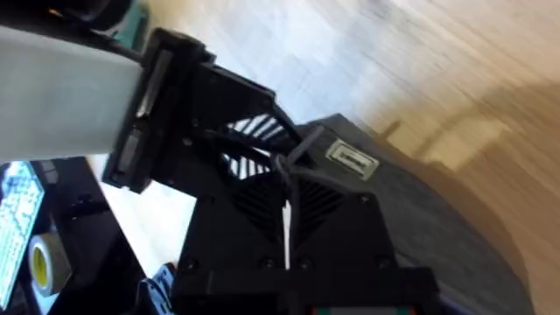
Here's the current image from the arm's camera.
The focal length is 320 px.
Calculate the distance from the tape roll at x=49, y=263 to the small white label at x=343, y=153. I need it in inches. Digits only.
23.4

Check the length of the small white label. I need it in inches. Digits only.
1.5

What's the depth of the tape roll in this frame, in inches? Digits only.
22.3

